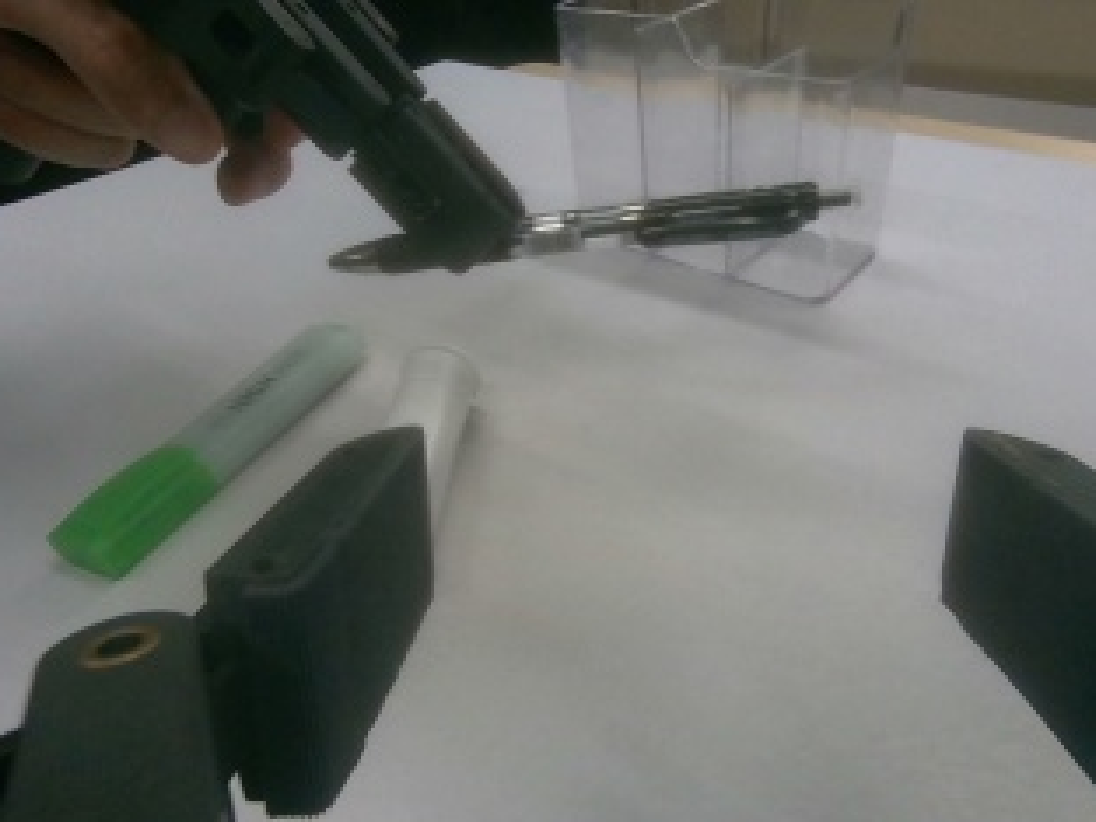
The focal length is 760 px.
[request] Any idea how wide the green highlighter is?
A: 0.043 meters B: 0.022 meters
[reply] B: 0.022 meters
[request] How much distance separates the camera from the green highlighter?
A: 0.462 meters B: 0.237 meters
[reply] B: 0.237 meters
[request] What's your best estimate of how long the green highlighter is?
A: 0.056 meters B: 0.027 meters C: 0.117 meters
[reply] C: 0.117 meters
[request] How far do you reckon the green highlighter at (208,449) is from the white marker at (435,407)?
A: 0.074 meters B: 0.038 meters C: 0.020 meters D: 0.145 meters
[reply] A: 0.074 meters
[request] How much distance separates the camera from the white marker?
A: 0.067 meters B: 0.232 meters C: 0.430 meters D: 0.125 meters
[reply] B: 0.232 meters
